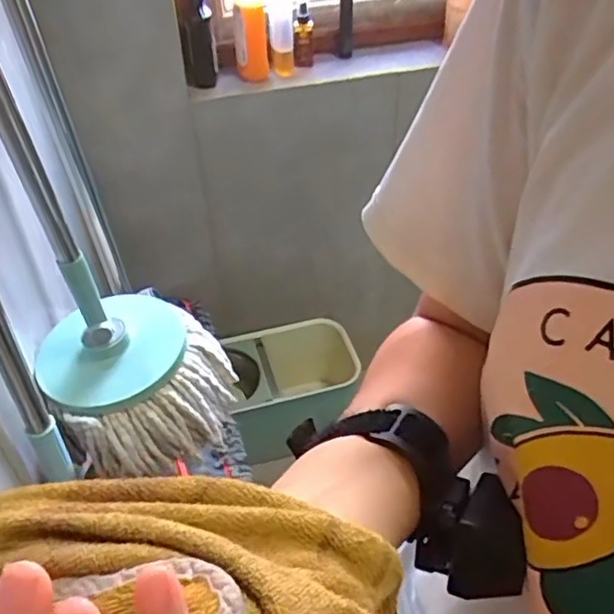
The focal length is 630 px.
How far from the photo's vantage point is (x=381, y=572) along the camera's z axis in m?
0.217

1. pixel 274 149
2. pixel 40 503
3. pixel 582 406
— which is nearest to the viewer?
pixel 40 503

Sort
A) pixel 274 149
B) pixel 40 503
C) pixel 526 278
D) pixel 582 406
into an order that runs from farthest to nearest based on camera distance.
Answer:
1. pixel 274 149
2. pixel 526 278
3. pixel 582 406
4. pixel 40 503

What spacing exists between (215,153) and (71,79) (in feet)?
1.113

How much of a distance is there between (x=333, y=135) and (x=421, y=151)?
3.766 ft

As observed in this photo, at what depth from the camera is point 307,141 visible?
1.422 metres

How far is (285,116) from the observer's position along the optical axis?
137.1 centimetres

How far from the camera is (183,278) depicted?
1.520 metres

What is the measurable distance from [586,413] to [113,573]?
16.5 centimetres

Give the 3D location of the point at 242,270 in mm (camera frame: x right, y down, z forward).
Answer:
(-161, -92, 1574)

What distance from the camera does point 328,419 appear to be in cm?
157.1

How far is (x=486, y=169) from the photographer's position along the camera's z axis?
288 millimetres

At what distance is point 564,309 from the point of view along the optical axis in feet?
0.757

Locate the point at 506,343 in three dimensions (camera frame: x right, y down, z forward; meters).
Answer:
(0.082, 0.015, 0.259)

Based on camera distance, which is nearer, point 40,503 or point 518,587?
point 40,503

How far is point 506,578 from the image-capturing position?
258mm

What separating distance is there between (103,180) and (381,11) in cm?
71.2

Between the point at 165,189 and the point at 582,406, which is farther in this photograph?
the point at 165,189

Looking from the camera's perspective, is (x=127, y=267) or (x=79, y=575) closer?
(x=79, y=575)

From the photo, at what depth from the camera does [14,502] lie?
20.6 cm

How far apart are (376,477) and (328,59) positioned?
1.323 metres

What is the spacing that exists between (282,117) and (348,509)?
122.8 cm

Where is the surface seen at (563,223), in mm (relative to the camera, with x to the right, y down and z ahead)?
(95, -31, 237)
